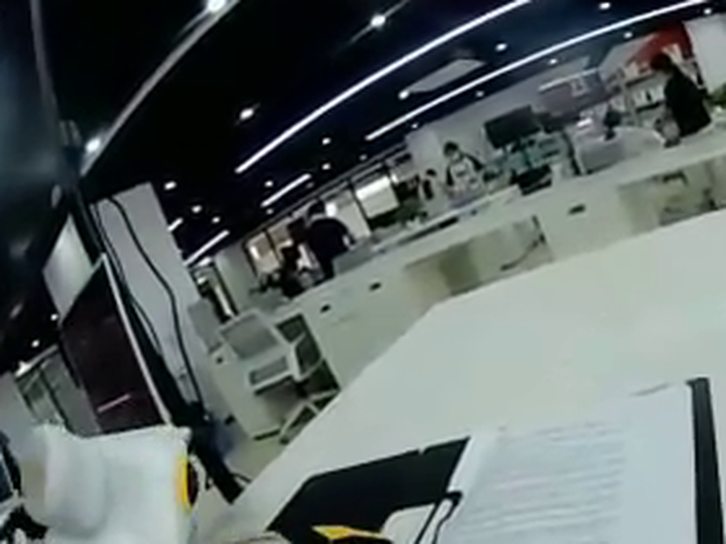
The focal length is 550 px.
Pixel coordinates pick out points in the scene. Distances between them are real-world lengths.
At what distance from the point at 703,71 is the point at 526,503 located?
6.74m

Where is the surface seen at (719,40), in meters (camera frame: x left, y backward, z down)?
(-3.834, -5.153, -3.024)

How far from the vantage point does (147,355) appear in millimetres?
691

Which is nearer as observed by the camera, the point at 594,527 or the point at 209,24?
the point at 594,527

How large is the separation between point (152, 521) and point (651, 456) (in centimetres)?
32.2

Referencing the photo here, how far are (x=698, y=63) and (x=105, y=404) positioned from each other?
6.74 m

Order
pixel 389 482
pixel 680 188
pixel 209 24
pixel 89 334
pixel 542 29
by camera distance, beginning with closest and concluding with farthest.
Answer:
pixel 389 482 → pixel 89 334 → pixel 209 24 → pixel 680 188 → pixel 542 29

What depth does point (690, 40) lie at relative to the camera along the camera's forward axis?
17.447ft

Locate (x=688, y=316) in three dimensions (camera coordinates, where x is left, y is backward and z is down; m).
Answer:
(-0.366, -0.546, 0.041)

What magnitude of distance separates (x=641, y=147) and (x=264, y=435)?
121.47 inches

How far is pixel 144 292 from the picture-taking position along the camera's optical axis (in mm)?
4343

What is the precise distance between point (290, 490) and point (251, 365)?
2.89 metres

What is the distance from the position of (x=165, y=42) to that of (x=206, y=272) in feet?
10.02

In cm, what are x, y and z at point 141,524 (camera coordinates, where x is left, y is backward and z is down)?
(9.3, -18.8, 8.8)

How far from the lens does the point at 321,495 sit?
59.7 cm

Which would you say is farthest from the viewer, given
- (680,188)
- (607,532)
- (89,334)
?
(680,188)

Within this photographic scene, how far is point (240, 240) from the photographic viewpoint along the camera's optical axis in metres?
6.09

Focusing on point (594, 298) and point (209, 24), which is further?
point (209, 24)

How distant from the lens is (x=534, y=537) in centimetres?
31.7

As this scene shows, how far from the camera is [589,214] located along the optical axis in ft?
7.62

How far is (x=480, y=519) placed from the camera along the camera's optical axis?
0.37 meters

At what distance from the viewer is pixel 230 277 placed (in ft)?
19.70

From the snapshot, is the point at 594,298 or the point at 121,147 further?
the point at 121,147
